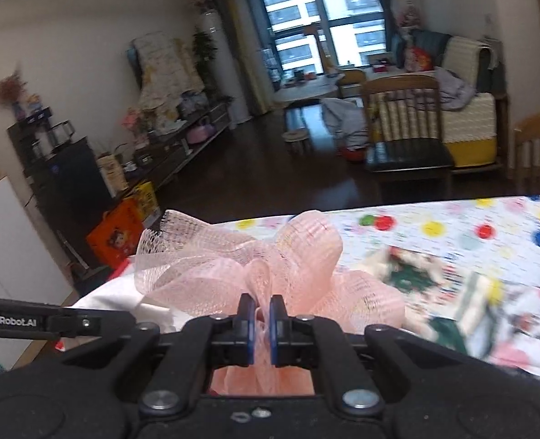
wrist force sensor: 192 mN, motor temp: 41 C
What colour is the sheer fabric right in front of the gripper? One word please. Pink
For this image, is the camera closer to the patterned cloth at (411, 272) or not, when compared with point (195, 11)? Write 1 for yes and 0 for no. 1
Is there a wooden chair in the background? Yes, there's a wooden chair behind the table.
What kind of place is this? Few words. Indoor living space
How far does point (84, 283) lie from the point of view of this shot? A rough figure will do. Tell me briefly. Around 7 ft.
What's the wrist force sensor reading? 192 mN
